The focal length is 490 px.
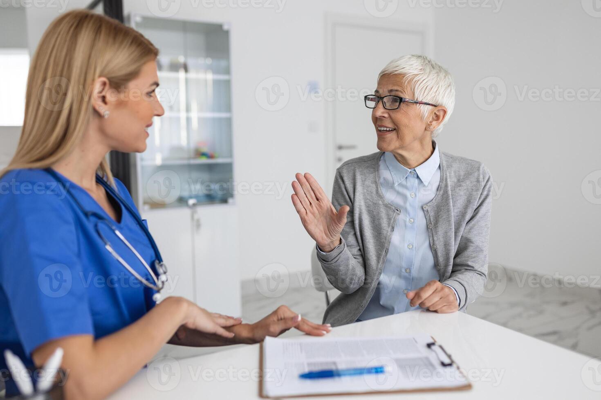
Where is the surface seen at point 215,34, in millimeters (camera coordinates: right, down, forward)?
(-619, -1207, 3582)

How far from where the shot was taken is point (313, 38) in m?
4.35

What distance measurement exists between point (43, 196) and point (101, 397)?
0.38 meters

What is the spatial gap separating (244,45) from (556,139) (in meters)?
2.63

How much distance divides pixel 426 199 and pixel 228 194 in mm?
2159

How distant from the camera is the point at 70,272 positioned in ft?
2.86

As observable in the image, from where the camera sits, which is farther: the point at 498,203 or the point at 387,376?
the point at 498,203

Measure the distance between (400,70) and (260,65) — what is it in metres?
2.57

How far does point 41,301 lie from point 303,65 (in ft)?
12.3

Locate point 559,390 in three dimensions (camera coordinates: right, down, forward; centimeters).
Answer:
(49, 36, 93)

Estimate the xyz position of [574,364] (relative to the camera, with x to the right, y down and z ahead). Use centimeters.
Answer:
(58, 35, 104)

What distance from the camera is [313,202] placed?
1.52 metres

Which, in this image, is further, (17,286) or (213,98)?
(213,98)

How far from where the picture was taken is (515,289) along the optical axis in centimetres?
418

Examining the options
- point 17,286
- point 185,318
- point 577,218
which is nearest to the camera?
point 17,286

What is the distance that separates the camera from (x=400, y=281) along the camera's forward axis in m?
1.71

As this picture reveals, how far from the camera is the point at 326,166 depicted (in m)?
4.53

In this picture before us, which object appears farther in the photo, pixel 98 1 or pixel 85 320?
pixel 98 1

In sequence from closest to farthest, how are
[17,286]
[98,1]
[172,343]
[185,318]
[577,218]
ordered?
[17,286], [185,318], [172,343], [98,1], [577,218]

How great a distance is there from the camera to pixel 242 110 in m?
4.06

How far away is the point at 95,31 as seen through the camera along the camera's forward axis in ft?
3.41

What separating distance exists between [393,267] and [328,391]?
86 centimetres

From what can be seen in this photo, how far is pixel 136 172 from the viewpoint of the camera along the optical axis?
10.7 ft
